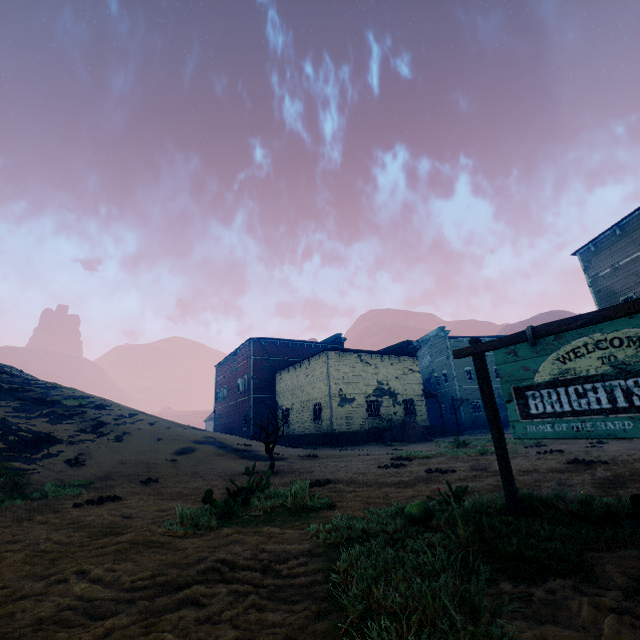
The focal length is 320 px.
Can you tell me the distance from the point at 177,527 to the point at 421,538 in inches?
128

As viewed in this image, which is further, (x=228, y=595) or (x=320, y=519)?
(x=320, y=519)

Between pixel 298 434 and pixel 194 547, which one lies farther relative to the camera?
pixel 298 434

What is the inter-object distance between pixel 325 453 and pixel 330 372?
32.3 ft

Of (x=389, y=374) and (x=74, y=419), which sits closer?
(x=74, y=419)

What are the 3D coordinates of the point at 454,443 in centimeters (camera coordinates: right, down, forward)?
(648, 599, 1538)

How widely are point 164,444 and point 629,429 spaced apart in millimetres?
16291

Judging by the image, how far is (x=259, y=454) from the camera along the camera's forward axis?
14543 mm

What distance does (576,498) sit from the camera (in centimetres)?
463

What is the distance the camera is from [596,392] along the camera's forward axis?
334 cm

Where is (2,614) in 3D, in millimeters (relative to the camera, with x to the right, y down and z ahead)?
(-2468, 2298, 2489)

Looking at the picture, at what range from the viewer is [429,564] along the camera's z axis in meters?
2.57

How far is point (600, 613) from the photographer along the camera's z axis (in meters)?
1.99

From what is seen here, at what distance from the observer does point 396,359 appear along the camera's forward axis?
28737mm

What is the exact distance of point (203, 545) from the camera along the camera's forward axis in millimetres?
3724

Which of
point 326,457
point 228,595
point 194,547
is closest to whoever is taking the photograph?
point 228,595

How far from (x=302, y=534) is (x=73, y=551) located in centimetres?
278

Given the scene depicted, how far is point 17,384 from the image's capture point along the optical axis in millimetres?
17273

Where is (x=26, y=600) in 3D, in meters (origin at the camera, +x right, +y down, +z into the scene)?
(-2.42, 2.32, 2.64)

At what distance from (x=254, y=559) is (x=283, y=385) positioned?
28.6 m

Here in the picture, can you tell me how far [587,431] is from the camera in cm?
337

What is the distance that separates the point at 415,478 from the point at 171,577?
5648 millimetres

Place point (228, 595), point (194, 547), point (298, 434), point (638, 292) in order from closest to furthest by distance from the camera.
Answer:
point (228, 595), point (194, 547), point (638, 292), point (298, 434)
